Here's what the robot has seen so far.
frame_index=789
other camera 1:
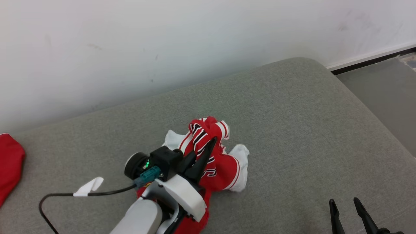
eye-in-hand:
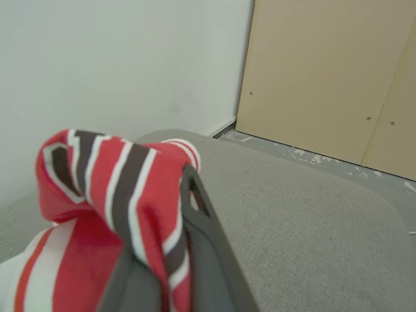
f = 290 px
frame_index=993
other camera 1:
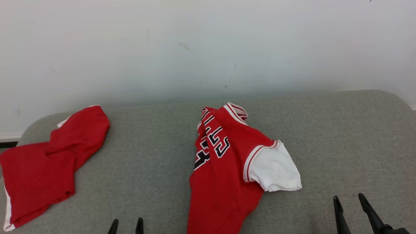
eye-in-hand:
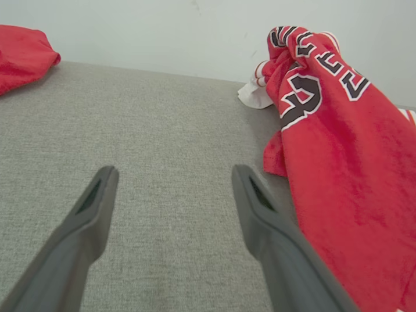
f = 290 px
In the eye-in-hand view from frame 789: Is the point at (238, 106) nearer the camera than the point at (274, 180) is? no
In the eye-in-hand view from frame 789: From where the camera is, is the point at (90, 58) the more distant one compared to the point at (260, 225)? yes
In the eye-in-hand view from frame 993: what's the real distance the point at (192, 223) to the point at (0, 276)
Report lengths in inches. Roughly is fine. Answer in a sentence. The straight-line distance between the point at (192, 223) and the point at (0, 276) is 4 inches.
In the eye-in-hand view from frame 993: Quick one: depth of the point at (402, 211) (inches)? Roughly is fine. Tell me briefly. The point at (402, 211) sits 8 inches from the camera.
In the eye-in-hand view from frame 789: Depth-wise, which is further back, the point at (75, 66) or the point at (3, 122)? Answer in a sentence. When the point at (75, 66) and the point at (3, 122) are compared by camera distance, the farther is the point at (75, 66).
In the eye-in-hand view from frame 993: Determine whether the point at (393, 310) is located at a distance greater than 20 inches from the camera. no
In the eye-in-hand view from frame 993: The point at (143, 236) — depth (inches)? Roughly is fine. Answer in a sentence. The point at (143, 236) appears at a camera distance of 7 inches.
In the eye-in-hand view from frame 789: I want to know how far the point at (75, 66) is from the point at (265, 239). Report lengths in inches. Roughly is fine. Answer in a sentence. The direct distance between the point at (75, 66) and the point at (265, 239) works out to 17 inches.
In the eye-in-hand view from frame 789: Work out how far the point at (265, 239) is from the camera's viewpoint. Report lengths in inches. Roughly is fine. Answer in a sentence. The distance from the camera to the point at (265, 239) is 14 inches.
